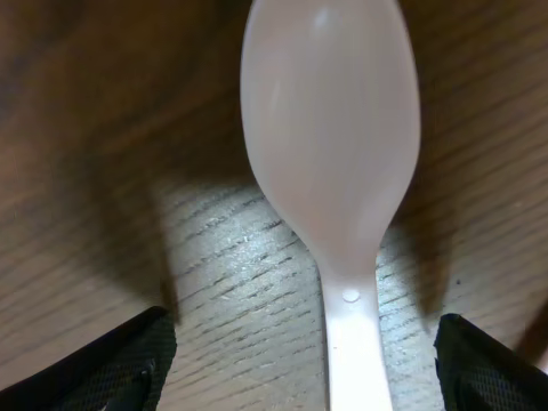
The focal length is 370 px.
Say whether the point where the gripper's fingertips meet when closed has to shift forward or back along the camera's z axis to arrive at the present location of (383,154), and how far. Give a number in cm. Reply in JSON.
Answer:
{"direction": "back", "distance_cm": 2.2}

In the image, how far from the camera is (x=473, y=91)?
7.1 centimetres

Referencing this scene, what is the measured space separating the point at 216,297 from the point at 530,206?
80 mm

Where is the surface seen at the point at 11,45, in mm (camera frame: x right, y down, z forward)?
(-49, -30, 73)

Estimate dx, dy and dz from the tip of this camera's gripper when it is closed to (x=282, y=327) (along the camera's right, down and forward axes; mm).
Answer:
(-5, -1, 7)

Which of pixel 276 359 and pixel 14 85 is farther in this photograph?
pixel 276 359

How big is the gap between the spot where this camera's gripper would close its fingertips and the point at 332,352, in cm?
1.1

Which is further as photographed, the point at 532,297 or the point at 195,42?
the point at 532,297

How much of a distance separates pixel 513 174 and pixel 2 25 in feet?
0.35

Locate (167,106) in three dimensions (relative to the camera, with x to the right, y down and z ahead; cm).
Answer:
(-2.1, -2.0, 7.7)

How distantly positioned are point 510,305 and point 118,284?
103mm

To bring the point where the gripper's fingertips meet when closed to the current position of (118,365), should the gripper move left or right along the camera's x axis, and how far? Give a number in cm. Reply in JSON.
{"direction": "left", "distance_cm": 3.6}

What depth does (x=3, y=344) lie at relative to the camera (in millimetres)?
110

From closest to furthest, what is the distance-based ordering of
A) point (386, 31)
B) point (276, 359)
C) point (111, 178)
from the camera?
1. point (386, 31)
2. point (111, 178)
3. point (276, 359)

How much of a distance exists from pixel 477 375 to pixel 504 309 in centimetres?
3.2

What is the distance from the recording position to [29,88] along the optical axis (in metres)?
0.08

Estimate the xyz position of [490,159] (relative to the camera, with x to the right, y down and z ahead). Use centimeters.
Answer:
(4.7, -1.0, 7.7)

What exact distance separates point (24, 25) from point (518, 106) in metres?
0.10

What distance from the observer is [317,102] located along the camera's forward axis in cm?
6.9

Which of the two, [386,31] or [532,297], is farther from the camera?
[532,297]

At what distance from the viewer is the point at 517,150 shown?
0.248ft

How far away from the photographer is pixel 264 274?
94 millimetres

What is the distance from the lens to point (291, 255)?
0.298 ft

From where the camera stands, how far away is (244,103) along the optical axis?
72mm

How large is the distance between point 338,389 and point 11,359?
0.09 meters

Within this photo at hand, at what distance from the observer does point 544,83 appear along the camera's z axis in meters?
0.07

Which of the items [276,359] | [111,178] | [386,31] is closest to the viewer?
[386,31]
